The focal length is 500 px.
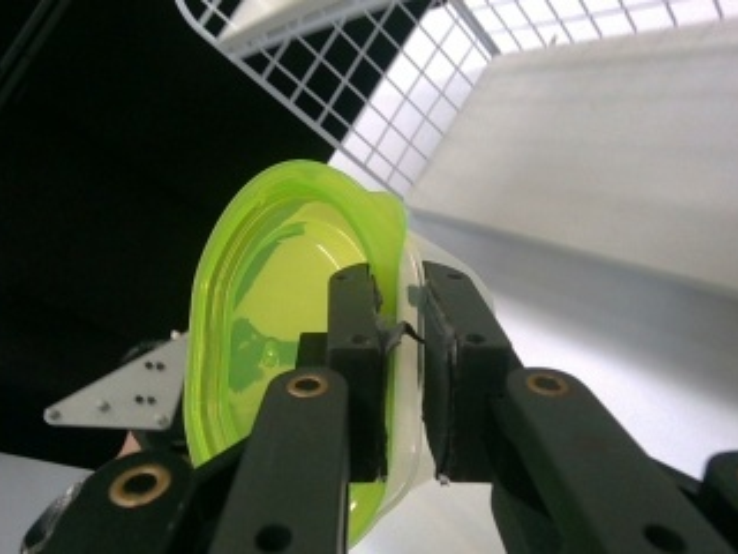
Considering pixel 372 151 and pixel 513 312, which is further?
pixel 372 151

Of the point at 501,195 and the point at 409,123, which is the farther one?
the point at 409,123

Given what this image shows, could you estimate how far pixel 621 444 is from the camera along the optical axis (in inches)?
2.45

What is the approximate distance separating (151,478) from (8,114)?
118.2cm

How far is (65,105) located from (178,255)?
40.5 centimetres

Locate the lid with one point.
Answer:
(261, 301)

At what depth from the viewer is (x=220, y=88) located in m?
1.161

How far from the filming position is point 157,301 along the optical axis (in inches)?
48.31

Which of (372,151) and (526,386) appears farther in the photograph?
(372,151)

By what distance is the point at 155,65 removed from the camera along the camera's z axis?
107.7 centimetres

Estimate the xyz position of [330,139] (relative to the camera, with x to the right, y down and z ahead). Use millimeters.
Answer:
(-30, -107, 391)

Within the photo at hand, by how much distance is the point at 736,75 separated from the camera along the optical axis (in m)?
0.261

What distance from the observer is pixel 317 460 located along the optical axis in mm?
61

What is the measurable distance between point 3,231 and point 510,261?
110.3 centimetres

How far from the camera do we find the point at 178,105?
3.715 ft

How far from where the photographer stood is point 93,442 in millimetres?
1254

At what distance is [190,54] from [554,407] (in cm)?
123.3

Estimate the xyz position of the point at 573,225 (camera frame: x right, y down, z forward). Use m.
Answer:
(0.116, -0.030, 0.289)
